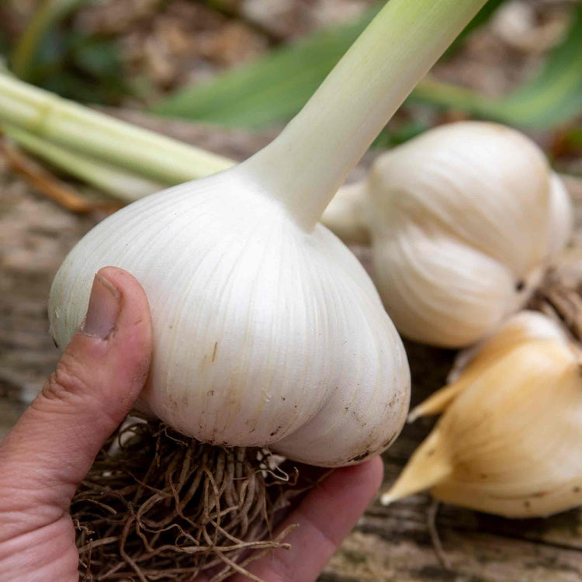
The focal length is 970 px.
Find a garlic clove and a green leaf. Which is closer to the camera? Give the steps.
Garlic clove: pixel (490, 354), depth ≈ 30.3 cm
Green leaf: pixel (267, 82), depth ≈ 44.6 cm
Compare the depths: 30.3 < 44.6
Closer: garlic clove
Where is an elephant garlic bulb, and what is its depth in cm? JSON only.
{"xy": [458, 229], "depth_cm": 30.2}
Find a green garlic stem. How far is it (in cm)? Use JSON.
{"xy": [86, 168], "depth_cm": 37.5}
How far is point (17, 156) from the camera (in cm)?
39.3
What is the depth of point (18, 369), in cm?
31.7
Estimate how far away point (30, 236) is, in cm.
36.6
